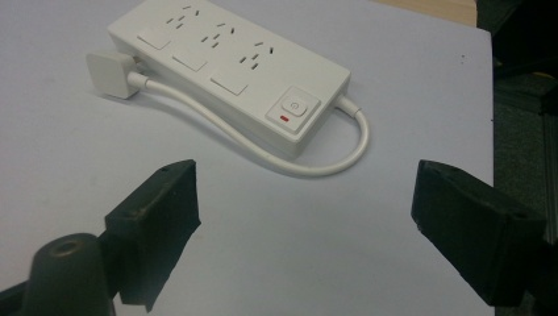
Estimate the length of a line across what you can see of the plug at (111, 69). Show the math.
Real span ≈ 3.6 cm
Edge pixels: (110, 52), (113, 95)
Span in pixels = √((113 − 110)² + (95 − 52)²) = 43 px
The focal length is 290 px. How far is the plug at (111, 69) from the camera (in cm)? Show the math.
Distance from the camera = focal length × real span / span in pixels = 290 × 3.6 / 43 = 24.3 cm
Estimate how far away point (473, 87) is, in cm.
26.6
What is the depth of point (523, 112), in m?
1.05
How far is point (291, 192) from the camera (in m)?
0.21
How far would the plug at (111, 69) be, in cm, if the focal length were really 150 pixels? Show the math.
Distance from the camera = focal length × real span / span in pixels = 150 × 3.6 / 43 = 12.6 cm
